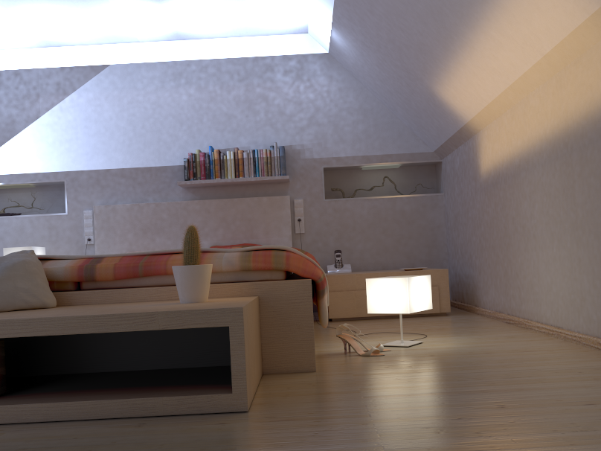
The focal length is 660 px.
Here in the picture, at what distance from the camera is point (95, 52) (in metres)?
5.70

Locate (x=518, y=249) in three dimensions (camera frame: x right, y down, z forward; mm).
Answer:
(1232, 137, 3729)

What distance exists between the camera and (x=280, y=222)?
551cm

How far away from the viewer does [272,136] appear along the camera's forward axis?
18.5ft

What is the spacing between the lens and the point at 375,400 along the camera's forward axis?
1.97 meters

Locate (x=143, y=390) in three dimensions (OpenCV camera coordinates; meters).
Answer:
(-0.49, 0.51, 2.03)

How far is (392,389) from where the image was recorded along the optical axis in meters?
2.12

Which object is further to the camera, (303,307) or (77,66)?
(77,66)

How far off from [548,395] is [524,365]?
20.9 inches

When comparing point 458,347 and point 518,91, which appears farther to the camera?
point 518,91

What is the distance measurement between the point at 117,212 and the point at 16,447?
4.02 m

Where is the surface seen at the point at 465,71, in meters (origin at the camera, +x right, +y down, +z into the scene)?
(0.95, -0.89, 3.84)

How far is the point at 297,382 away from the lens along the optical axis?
234cm

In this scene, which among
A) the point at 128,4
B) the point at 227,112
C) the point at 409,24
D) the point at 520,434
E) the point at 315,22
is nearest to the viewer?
the point at 520,434

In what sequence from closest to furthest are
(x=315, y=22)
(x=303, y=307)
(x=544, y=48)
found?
(x=303, y=307)
(x=544, y=48)
(x=315, y=22)

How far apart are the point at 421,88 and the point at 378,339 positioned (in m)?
1.99

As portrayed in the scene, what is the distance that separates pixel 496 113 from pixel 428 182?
1.97m

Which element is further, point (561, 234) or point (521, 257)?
point (521, 257)

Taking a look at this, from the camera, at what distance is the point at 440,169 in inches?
224

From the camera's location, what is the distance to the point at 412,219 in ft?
18.4

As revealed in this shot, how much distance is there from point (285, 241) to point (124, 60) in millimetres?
2084

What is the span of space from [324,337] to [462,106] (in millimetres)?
1783

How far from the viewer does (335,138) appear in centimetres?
565
